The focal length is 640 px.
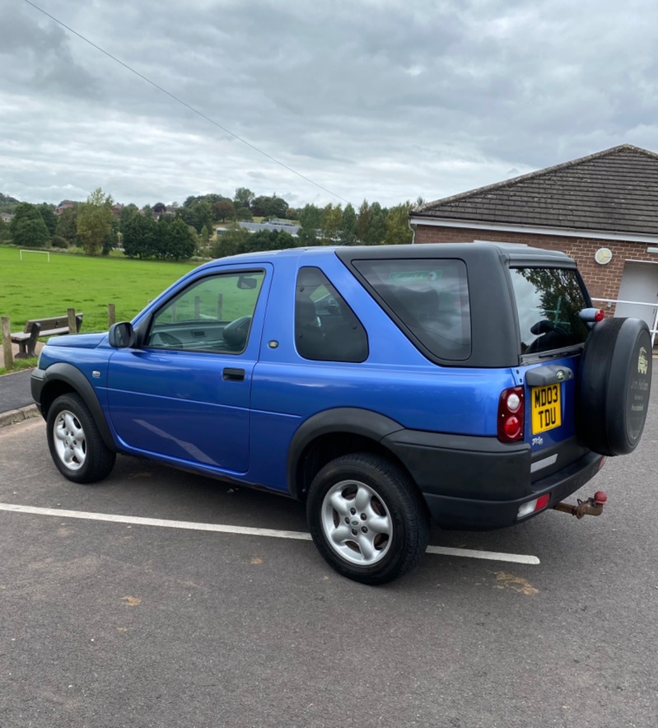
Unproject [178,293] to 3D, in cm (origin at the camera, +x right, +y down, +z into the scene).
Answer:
(-103, -48, 436)

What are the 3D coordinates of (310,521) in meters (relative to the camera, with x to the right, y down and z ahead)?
(-0.10, 0.91, 3.69)

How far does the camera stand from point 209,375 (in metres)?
4.02

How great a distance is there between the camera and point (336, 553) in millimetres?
3623

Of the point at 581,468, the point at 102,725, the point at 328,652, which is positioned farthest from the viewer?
the point at 581,468

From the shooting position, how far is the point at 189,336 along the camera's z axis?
4520 millimetres

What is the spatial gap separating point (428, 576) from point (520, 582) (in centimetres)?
53

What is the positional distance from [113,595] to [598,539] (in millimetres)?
3097

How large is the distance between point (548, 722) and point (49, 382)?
4.25 m

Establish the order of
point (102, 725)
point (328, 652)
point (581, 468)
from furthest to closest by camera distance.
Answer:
1. point (581, 468)
2. point (328, 652)
3. point (102, 725)

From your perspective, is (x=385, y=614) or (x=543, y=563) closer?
(x=385, y=614)

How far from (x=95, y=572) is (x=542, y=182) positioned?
16227 mm

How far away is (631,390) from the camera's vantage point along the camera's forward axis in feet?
11.4

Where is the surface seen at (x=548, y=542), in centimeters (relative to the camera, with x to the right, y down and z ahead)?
(145, 118, 421)

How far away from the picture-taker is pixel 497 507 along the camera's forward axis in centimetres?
313

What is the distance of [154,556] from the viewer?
388cm

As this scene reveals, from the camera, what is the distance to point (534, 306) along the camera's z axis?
3441 mm

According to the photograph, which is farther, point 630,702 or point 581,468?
point 581,468

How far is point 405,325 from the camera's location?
335 centimetres

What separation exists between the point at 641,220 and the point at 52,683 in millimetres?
16119

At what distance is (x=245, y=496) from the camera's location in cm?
488

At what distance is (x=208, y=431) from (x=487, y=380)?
1.88 meters
